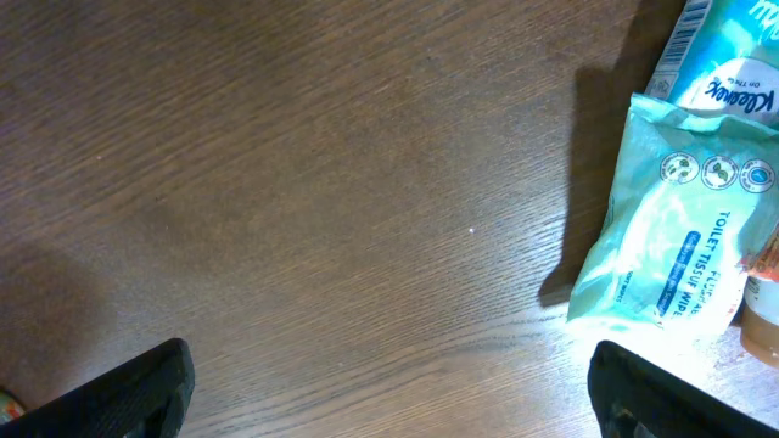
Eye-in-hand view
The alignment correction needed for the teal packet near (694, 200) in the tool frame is 0.133 m to the right and 0.008 m up.
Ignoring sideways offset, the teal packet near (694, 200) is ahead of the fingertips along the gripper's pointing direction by 0.086 m.
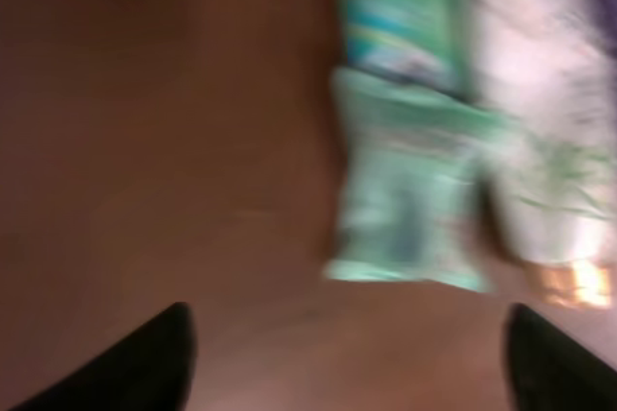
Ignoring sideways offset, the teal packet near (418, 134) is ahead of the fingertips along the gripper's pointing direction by 0.137 m.
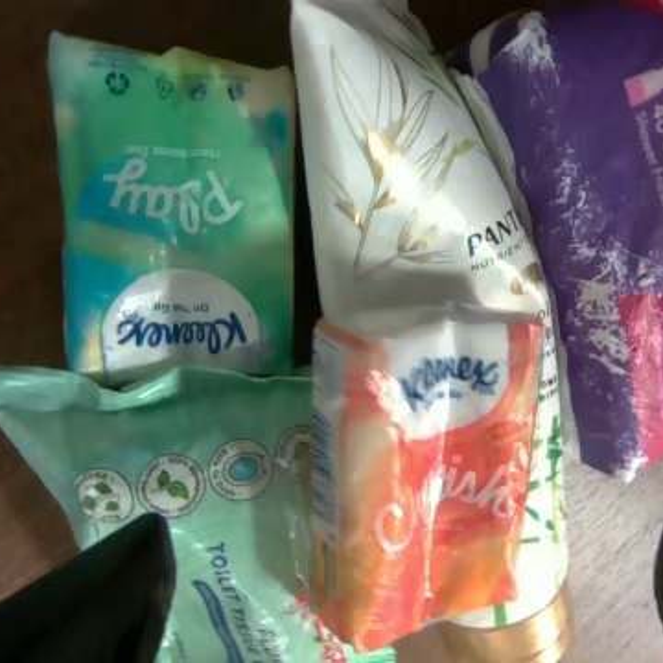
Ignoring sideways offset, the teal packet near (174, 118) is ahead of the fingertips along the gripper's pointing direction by 0.066 m.
